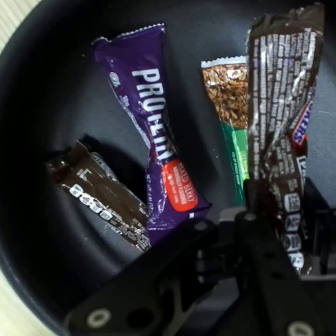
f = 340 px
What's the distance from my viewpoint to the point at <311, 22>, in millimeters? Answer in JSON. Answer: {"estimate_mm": 124}
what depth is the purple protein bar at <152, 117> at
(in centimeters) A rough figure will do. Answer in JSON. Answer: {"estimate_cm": 21}
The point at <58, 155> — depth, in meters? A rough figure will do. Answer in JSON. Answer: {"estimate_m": 0.25}
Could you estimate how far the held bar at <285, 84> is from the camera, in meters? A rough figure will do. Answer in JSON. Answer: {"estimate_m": 0.13}
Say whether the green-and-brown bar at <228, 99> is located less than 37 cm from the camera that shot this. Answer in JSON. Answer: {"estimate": true}
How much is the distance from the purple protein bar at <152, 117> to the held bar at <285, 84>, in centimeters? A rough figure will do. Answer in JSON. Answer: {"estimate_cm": 10}
